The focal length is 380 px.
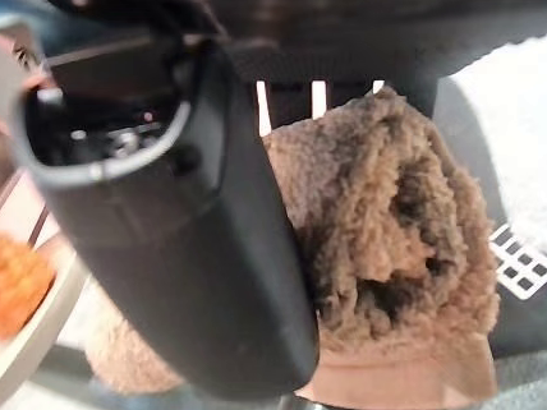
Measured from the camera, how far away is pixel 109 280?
0.235 feet

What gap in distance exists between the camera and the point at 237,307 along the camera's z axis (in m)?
0.077

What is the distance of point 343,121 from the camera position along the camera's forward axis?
0.281ft

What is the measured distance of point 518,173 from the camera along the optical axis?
1.826ft

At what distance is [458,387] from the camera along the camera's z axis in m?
0.107

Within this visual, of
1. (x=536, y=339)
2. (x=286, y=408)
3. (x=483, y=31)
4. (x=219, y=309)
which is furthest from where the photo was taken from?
(x=536, y=339)

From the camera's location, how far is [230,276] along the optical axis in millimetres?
74

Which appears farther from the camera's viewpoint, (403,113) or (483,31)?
(403,113)

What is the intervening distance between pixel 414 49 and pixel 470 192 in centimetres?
3.9

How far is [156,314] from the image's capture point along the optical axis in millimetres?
76

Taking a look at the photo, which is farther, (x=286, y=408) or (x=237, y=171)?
(x=286, y=408)

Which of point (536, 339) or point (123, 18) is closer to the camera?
point (123, 18)

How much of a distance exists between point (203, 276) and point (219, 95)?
3.2 cm

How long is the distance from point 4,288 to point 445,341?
40.7cm

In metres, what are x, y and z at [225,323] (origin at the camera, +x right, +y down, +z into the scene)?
(-0.009, 0.023, 0.078)

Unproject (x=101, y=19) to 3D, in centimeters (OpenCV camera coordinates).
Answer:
(-2.4, -2.6, 5.6)

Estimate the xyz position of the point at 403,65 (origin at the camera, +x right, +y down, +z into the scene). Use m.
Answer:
(0.023, -0.025, 0.065)

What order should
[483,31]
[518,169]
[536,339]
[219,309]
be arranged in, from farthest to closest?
[518,169] > [536,339] > [219,309] > [483,31]

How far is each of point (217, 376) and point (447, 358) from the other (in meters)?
0.060

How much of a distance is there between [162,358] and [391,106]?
0.072 metres

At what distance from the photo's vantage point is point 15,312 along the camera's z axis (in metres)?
0.394

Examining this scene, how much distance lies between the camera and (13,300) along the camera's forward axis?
38.9 cm

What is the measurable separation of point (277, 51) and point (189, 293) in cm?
4.5
